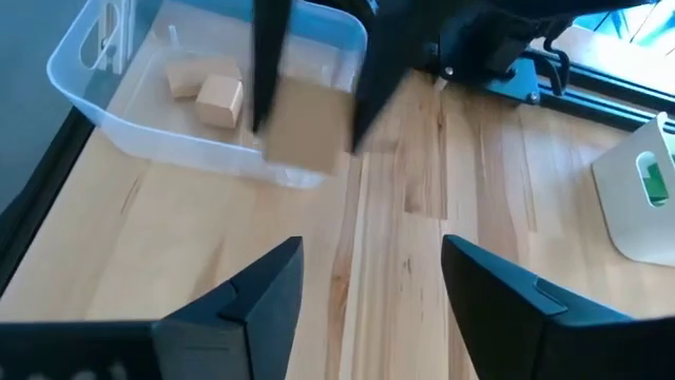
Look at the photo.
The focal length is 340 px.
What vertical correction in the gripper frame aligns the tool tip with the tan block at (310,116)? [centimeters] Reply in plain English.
In the tool frame, the vertical correction needed to align with the tan block at (310,116) is 3.7 centimeters up.
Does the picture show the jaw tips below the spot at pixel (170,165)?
Yes.
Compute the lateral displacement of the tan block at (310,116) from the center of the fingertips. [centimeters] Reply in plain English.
The arm's lateral step to align the jaws with the tan block at (310,116) is 2.2 centimeters left.
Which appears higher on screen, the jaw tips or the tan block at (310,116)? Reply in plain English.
In the picture, the tan block at (310,116) appears higher than the jaw tips.
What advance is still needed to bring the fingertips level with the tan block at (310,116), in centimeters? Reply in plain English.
The fingertips would draw level with the tan block at (310,116) after a forward move of 2.6 centimeters.
